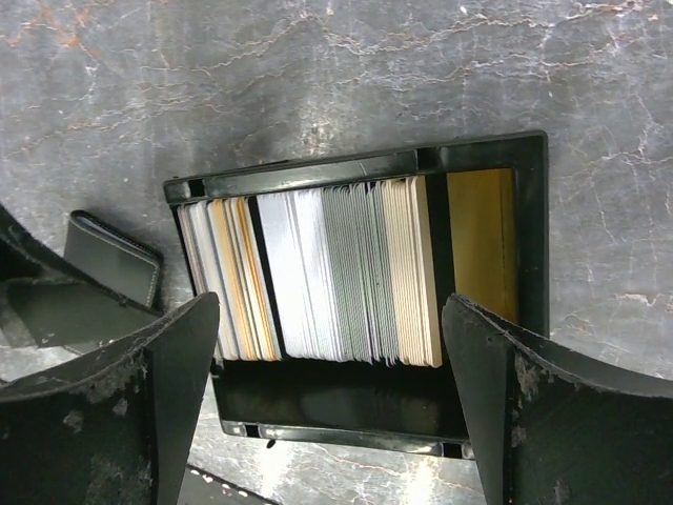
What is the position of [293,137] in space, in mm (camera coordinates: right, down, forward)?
(-22, -64, 226)

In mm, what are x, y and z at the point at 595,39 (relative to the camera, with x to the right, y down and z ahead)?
(111, -91, 173)

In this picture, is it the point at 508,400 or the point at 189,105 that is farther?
the point at 189,105

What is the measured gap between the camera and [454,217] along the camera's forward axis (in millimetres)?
167

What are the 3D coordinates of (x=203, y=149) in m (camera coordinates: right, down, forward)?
(-0.078, -0.062, 0.245)

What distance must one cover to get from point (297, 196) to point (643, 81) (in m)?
0.15

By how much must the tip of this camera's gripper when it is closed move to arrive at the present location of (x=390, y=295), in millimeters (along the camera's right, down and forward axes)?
(27, 1, 36)

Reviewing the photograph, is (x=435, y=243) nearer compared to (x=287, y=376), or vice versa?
(x=435, y=243)

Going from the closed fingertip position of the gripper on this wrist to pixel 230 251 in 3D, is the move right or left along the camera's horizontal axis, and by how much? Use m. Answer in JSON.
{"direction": "left", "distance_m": 0.049}

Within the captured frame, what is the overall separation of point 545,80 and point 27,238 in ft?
0.82

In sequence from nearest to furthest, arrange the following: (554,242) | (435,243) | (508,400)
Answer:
(508,400) < (435,243) < (554,242)

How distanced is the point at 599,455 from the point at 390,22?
194mm

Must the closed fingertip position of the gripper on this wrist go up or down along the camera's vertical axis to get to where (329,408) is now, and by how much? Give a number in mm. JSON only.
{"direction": "down", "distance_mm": 54}

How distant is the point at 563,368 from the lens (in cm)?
8.0

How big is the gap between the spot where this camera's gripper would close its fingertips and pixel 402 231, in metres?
0.05

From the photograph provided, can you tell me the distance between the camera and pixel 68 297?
0.673ft

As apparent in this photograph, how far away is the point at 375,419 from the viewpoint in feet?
0.59

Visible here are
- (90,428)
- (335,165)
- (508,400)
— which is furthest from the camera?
(335,165)

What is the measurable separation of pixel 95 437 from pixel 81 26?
10.56 inches

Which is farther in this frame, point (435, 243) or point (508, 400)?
point (435, 243)

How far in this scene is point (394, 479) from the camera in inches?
10.64

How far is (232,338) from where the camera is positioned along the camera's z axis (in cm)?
21.7

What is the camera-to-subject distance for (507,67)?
0.19 metres

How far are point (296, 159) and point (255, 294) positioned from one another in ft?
0.26

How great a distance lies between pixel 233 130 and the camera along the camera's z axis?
236mm

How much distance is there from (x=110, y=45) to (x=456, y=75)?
20.3 centimetres

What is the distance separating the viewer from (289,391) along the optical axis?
20.3cm
